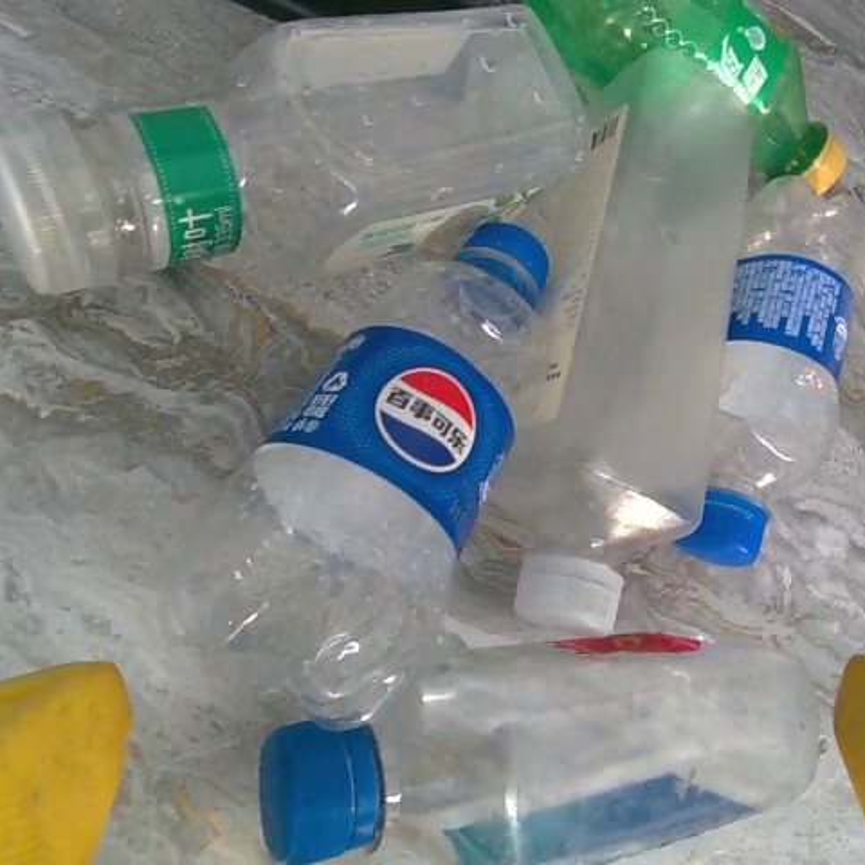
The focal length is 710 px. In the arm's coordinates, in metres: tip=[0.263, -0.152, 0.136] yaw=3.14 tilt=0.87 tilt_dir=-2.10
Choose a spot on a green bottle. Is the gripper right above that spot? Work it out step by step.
Green bottle: at (600, 36)
Where the gripper would land: (315, 675)
Error right in the picture: about 0.102 m
Error up in the picture: about 0.227 m
Picture right, in the arm's axes = (cos(yaw), sin(yaw)) = (cos(3.14), sin(3.14)) = (-1.000, 0.002)
Picture up, in the arm's axes = (-sin(yaw), cos(yaw)) = (-0.002, -1.000)
Move = error right * picture right + error up * picture up = 0.102 * (-1.000, 0.002) + 0.227 * (-0.002, -1.000) = (-0.102, -0.227) m
New position = tip + move = (0.263, -0.152) + (-0.102, -0.227) = (0.161, -0.379) m
Length of the move = sqrt((-0.102)^2 + (-0.227)^2) = 0.249 m
Lined up (within 0.02 m)? 0.249 >= 0.02, so no
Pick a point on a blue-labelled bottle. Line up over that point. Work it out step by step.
Blue-labelled bottle: at (321, 557)
Where the gripper would land: (315, 675)
Error right in the picture: about -0.003 m
Error up in the picture: about 0.024 m
Picture right, in the arm's axes = (cos(yaw), sin(yaw)) = (cos(3.14), sin(3.14)) = (-1.000, 0.002)
Picture up, in the arm's axes = (-sin(yaw), cos(yaw)) = (-0.002, -1.000)
Move = error right * picture right + error up * picture up = -0.003 * (-1.000, 0.002) + 0.024 * (-0.002, -1.000) = (0.003, -0.024) m
New position = tip + move = (0.263, -0.152) + (0.003, -0.024) = (0.266, -0.176) m
Length of the move = sqrt(0.003^2 + (-0.024)^2) = 0.024 m
Lined up before the move (within 0.02 m)? 0.024 >= 0.02, so no
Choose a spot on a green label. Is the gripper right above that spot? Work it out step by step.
Green label: at (184, 143)
Where the gripper would land: (315, 675)
Error right in the picture: about -0.039 m
Error up in the picture: about 0.119 m
Picture right, in the arm's axes = (cos(yaw), sin(yaw)) = (cos(3.14), sin(3.14)) = (-1.000, 0.002)
Picture up, in the arm's axes = (-sin(yaw), cos(yaw)) = (-0.002, -1.000)
Move = error right * picture right + error up * picture up = -0.039 * (-1.000, 0.002) + 0.119 * (-0.002, -1.000) = (0.039, -0.119) m
New position = tip + move = (0.263, -0.152) + (0.039, -0.119) = (0.302, -0.271) m
Length of the move = sqrt(0.039^2 + (-0.119)^2) = 0.125 m
Lined up (within 0.02 m)? 0.125 >= 0.02, so no
